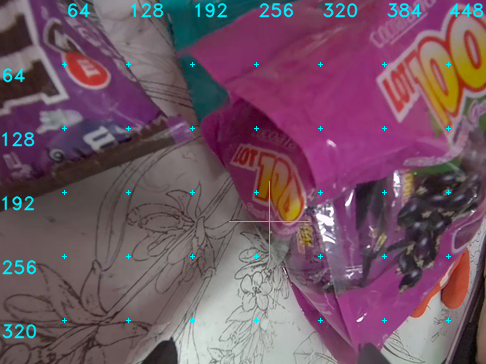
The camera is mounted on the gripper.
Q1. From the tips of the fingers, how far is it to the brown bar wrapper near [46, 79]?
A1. Measured from the fingertips, the brown bar wrapper near [46, 79] is 4.0 in away.

